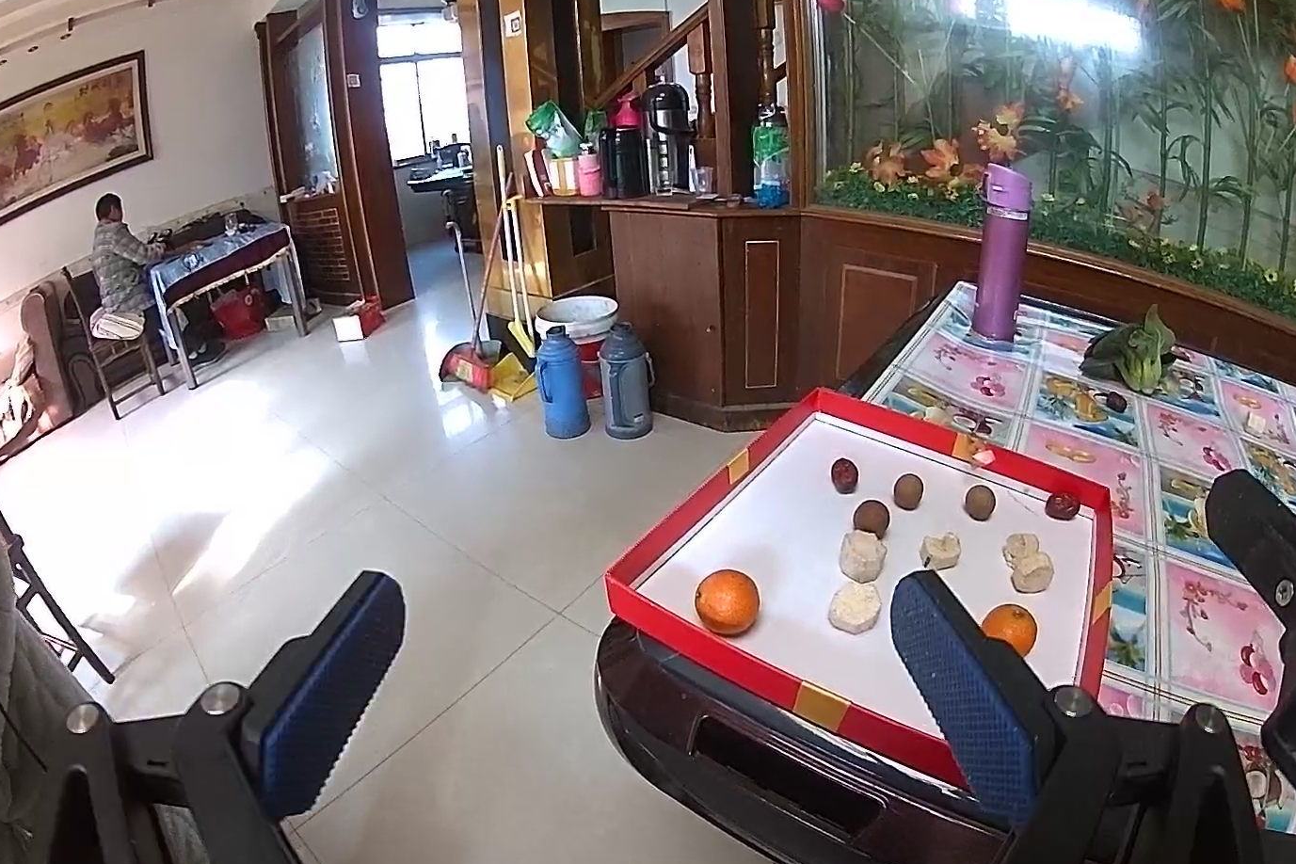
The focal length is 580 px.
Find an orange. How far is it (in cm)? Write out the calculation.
Location: (727, 600)
Opposite edges: (695, 602), (759, 602)
Size in pixels = 759 − 695 = 64 px
Physical size ≈ 3.3 cm
Distance = focal length × physical size ÷ size in pixels = 580 × 3.3 ÷ 64 = 29.9 cm
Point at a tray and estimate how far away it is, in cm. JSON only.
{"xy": [769, 516], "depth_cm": 37.2}
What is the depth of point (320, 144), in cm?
334.9
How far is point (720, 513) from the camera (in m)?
0.38
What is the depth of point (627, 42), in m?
5.07
